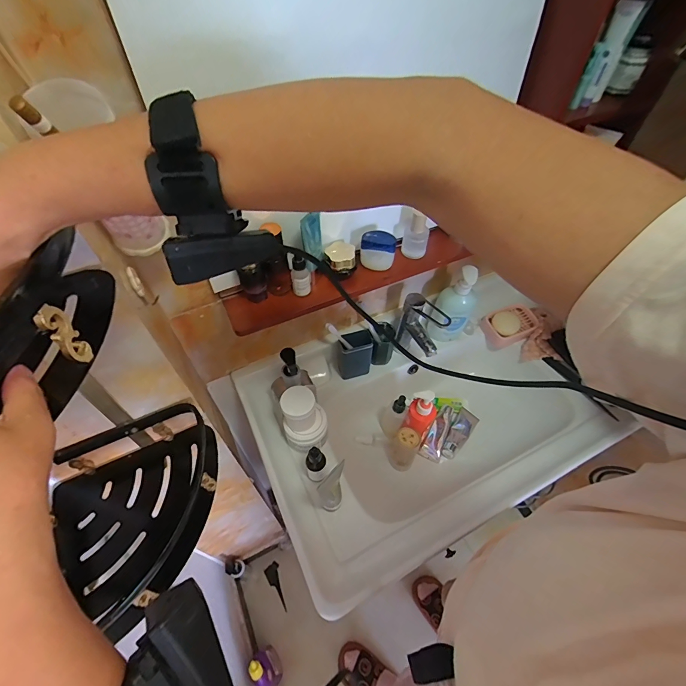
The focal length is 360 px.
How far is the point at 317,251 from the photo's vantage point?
1.922ft

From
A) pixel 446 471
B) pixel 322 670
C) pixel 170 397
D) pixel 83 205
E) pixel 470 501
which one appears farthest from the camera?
pixel 322 670

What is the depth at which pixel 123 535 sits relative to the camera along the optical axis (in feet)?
1.527

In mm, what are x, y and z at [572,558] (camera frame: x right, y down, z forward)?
(146, 136, 226)

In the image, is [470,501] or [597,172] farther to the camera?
[470,501]

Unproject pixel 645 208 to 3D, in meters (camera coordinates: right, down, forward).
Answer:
(0.131, -0.059, 0.155)

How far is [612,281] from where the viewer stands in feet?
0.533

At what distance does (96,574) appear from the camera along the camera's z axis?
0.444m

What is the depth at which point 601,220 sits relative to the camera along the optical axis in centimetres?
15.8

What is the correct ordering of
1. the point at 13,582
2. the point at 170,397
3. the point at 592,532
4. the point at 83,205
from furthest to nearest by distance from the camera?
1. the point at 170,397
2. the point at 592,532
3. the point at 83,205
4. the point at 13,582

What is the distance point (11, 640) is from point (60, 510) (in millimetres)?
418

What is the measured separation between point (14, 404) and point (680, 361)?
341 millimetres

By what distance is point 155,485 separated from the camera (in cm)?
50.0

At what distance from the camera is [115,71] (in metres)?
0.352

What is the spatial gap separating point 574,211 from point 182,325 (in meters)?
0.584

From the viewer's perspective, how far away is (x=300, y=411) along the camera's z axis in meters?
0.624

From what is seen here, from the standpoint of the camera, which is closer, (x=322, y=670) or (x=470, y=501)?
(x=470, y=501)

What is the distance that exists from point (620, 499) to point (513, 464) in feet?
1.699

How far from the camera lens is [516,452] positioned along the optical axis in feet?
2.552

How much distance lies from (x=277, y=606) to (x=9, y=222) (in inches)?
53.42

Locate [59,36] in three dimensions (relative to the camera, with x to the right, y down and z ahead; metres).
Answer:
(-0.255, -0.275, 0.320)

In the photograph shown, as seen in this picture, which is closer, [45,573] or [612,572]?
[45,573]

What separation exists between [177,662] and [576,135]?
13.52 inches
